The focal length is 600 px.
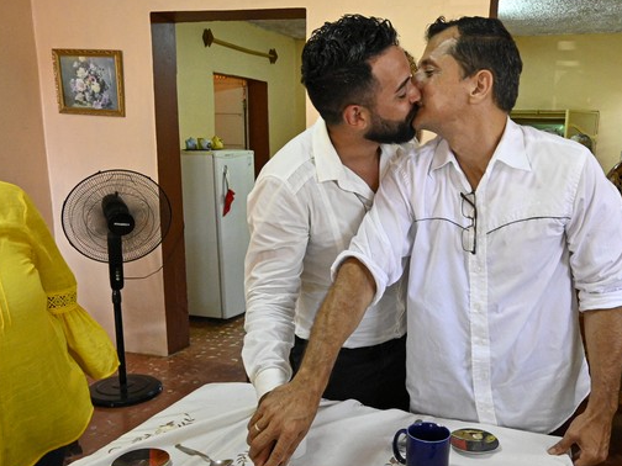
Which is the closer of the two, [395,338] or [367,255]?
[367,255]

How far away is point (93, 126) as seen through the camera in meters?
4.34

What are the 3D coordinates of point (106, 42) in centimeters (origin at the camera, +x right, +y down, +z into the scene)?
(-131, -123, 424)

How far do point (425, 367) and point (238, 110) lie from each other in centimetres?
616

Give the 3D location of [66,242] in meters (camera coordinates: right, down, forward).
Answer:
(-1.77, 0.09, 4.64)

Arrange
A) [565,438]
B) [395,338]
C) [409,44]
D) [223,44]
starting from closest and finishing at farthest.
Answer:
[565,438]
[395,338]
[409,44]
[223,44]

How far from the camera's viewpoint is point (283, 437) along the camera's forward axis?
115 cm

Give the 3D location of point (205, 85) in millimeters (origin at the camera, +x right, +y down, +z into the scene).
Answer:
(-977, -1388, 6041)

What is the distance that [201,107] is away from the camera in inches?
237

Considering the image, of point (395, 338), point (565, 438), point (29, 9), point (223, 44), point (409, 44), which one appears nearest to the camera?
point (565, 438)

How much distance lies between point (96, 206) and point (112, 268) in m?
0.37

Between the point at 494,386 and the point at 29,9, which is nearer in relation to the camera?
the point at 494,386

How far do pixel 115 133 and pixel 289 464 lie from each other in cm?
349

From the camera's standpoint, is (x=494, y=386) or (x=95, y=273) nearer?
(x=494, y=386)

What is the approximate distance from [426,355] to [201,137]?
4.85m

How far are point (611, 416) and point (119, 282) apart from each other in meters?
3.04

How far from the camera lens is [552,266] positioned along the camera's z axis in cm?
145

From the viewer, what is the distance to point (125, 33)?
164 inches

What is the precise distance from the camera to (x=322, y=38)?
5.26 ft

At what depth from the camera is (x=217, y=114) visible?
7.48 meters

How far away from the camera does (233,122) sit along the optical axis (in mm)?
7409

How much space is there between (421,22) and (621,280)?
2318 millimetres

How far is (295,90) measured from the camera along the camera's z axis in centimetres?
809
